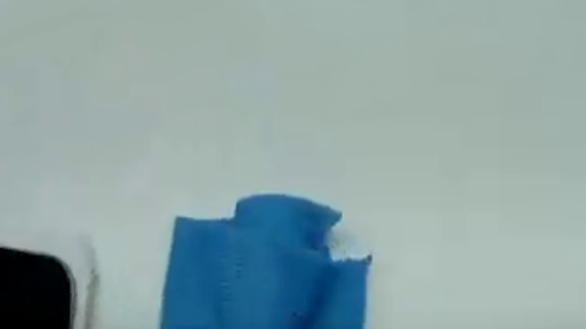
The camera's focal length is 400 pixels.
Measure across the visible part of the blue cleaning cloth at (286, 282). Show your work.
Actual size ≈ 6.6 cm
Edge pixels: (167, 275), (365, 288)
Size in the image = √((365 - 167)² + (288 - 275)²) = 198 px
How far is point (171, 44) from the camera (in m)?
0.194
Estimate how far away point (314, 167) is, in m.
0.154
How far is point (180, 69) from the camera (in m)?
0.186
